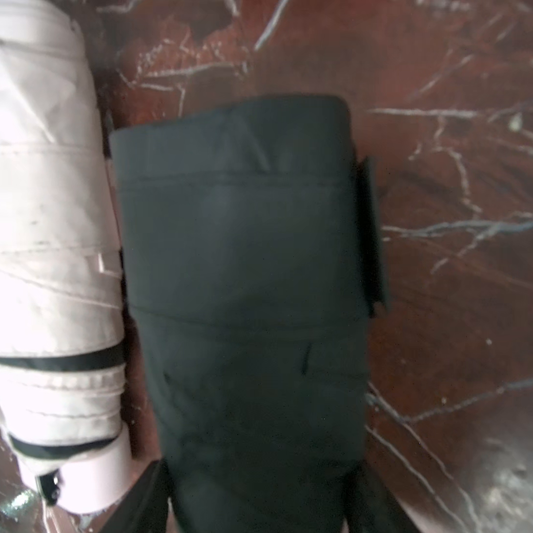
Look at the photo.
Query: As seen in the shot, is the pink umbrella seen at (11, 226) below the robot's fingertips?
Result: no
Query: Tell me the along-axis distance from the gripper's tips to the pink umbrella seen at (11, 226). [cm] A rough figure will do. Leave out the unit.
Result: 3
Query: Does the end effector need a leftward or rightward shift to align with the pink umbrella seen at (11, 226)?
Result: left
